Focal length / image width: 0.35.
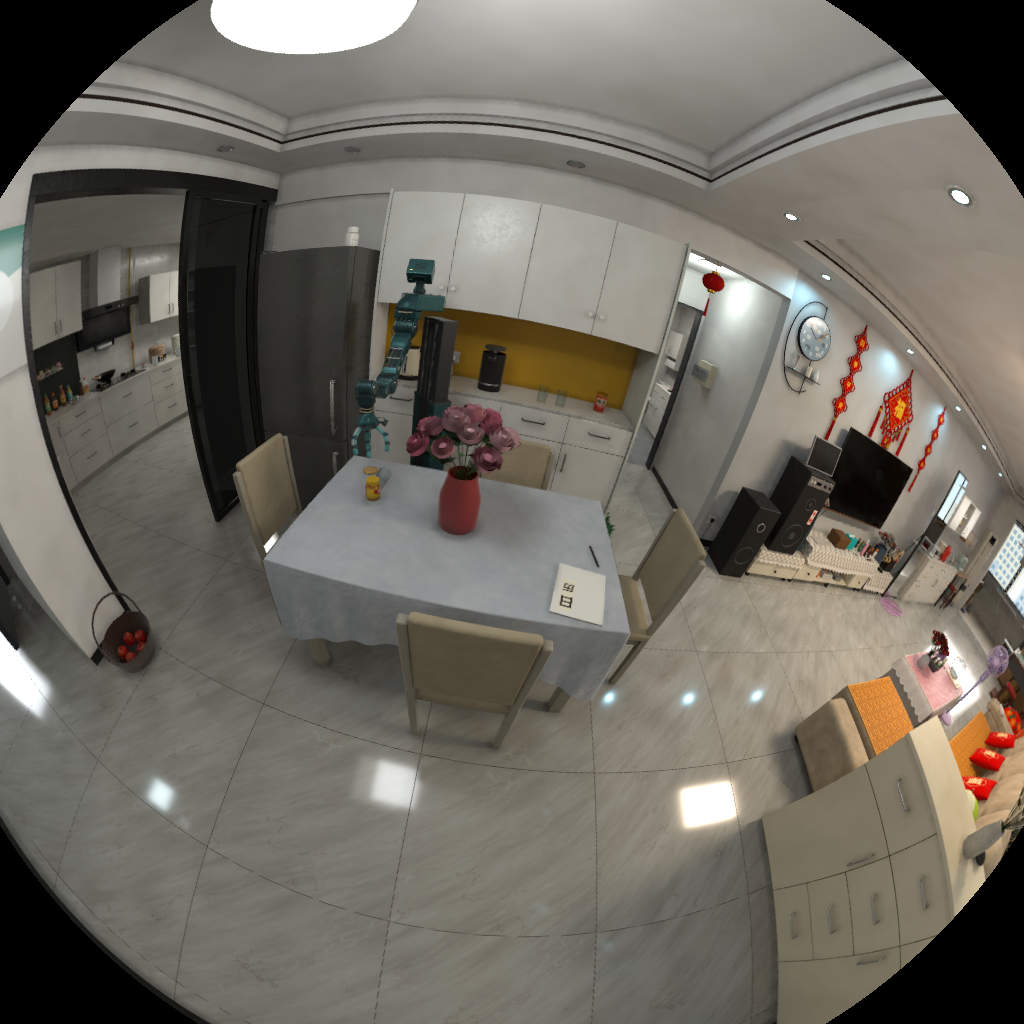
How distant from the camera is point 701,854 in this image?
3.173 feet

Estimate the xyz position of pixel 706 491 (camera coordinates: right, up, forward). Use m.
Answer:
(1.781, 0.188, 2.986)

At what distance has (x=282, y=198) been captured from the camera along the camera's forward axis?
5.244ft

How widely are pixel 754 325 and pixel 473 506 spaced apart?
113.97 inches

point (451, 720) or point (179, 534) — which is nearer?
point (451, 720)

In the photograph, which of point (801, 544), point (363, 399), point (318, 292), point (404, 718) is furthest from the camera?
point (801, 544)

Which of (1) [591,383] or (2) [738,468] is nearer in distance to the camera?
(1) [591,383]

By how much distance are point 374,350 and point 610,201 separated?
1.829m

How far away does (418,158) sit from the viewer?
5.011 ft

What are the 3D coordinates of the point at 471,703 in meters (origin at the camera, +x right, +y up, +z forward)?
(-0.142, -0.671, 1.142)

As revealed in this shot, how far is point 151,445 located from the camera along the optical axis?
275.2 cm

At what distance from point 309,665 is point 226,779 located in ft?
2.486

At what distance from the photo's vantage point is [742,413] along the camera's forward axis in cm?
252.2

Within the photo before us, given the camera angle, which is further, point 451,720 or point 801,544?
point 801,544

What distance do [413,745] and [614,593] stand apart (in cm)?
110.4

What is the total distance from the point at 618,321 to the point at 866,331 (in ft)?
8.248

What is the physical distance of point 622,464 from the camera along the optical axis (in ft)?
7.653

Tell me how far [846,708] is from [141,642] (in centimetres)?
403.6

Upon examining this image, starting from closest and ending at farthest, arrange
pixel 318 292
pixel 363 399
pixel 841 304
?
pixel 363 399 → pixel 318 292 → pixel 841 304

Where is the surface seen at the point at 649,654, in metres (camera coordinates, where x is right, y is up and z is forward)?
(0.844, -0.875, 1.997)

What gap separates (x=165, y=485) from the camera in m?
2.297

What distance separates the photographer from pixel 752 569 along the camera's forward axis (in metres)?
2.762

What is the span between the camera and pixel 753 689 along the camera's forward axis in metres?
1.812
